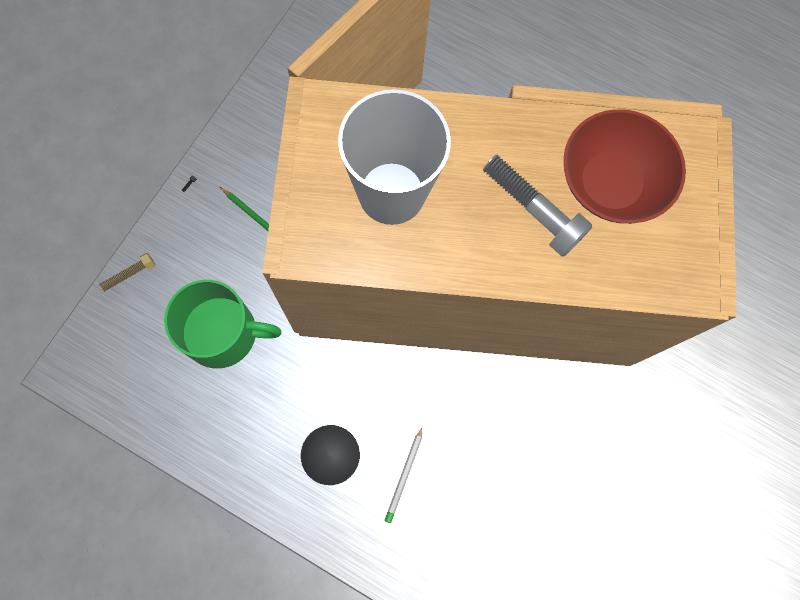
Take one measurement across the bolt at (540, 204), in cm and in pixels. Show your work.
Physical span ≈ 10.7 cm
Edges: (492, 157), (578, 242)
Span in pixels = √((578 - 492)² + (242 - 157)²) = 121 px
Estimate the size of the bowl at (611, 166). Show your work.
Physical span ≈ 10.4 cm
Edges: (564, 166), (685, 166)
Span in pixels = 685 - 564 = 121 px
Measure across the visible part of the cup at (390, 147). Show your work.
Physical span ≈ 9.9 cm
Edges: (360, 203), (419, 95)
Span in pixels = √((419 - 360)² + (203 - 95)²) = 123 px
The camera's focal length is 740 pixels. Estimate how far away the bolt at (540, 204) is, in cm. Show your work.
Distance from the camera = focal length · physical span / span in pixels = 740 · 10.7 / 121 = 65.4 cm
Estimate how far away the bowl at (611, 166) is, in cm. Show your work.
Distance from the camera = focal length · physical span / span in pixels = 740 · 10.4 / 121 = 63.6 cm
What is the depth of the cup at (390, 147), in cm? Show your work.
Distance from the camera = focal length · physical span / span in pixels = 740 · 9.9 / 123 = 59.6 cm
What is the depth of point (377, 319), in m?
0.768
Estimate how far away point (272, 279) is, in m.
0.648
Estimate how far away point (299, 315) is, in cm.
78.2
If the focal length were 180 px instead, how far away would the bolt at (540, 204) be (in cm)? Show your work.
Distance from the camera = focal length · physical span / span in pixels = 180 · 10.7 / 121 = 15.9 cm
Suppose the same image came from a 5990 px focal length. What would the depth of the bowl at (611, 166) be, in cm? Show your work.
Distance from the camera = focal length · physical span / span in pixels = 5990 · 10.4 / 121 = 514.8 cm
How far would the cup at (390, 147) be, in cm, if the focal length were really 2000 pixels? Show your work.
Distance from the camera = focal length · physical span / span in pixels = 2000 · 9.9 / 123 = 161.0 cm
